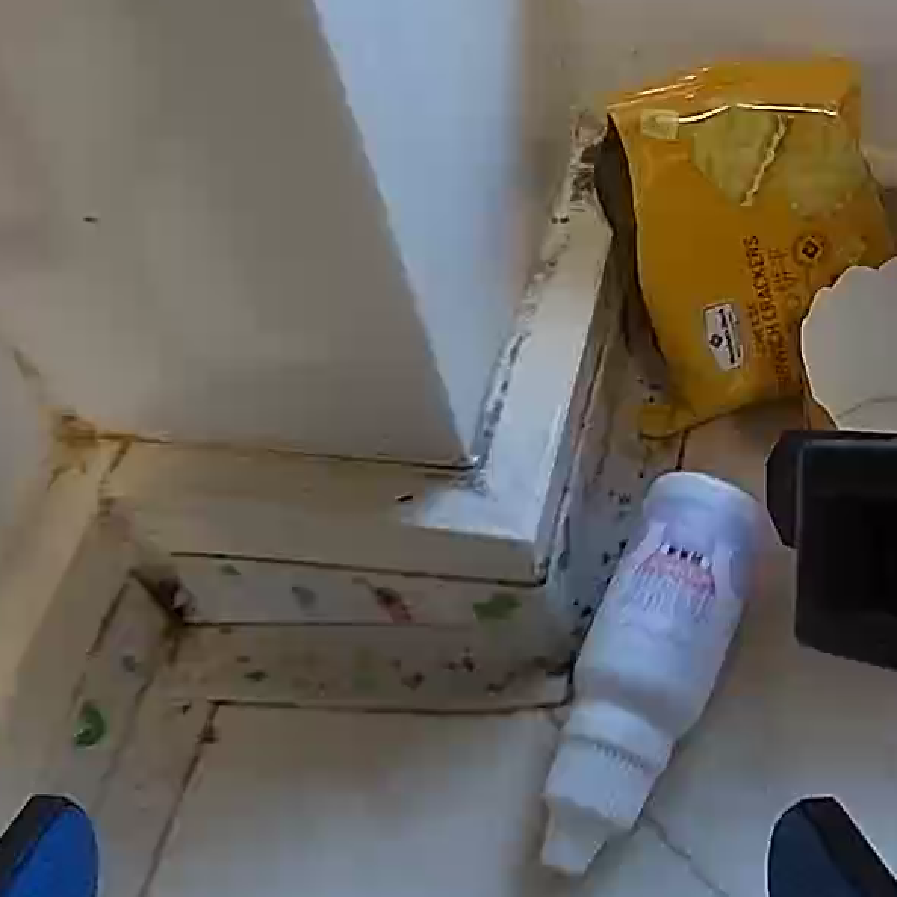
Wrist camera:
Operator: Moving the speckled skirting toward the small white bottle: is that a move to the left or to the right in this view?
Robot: Right.
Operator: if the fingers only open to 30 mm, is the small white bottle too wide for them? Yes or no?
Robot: No.
